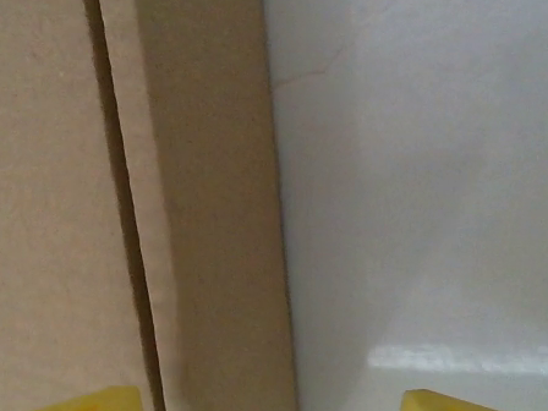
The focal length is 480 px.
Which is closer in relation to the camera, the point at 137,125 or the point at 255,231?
the point at 137,125

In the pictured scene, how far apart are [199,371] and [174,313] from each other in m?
0.016

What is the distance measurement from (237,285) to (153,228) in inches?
1.14

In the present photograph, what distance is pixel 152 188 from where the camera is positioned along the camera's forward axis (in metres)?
0.097

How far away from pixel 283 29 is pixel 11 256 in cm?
9.3

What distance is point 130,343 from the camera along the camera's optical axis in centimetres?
10.8

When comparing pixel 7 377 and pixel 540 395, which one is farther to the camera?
pixel 7 377

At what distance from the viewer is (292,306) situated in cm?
14.2

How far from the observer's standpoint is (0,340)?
141 mm

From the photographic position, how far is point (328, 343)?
0.139 meters

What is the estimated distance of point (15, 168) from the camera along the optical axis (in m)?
0.117

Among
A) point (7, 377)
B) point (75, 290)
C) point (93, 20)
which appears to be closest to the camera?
point (93, 20)

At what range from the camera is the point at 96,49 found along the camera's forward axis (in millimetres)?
95

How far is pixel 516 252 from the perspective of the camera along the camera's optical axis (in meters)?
0.109

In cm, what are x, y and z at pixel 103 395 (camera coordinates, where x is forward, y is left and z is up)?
(8.2, 3.0, -3.4)

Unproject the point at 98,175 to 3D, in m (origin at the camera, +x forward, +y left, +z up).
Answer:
(0.102, 0.037, 0.006)

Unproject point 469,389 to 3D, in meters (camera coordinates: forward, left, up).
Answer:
(0.122, -0.050, -0.048)

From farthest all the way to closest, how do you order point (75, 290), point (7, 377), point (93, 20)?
point (7, 377)
point (75, 290)
point (93, 20)

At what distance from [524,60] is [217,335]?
0.088 meters

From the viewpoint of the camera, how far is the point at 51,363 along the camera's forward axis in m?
0.128

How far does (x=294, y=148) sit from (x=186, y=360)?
0.061m

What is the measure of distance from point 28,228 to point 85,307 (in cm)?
2.5

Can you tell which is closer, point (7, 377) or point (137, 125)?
point (137, 125)
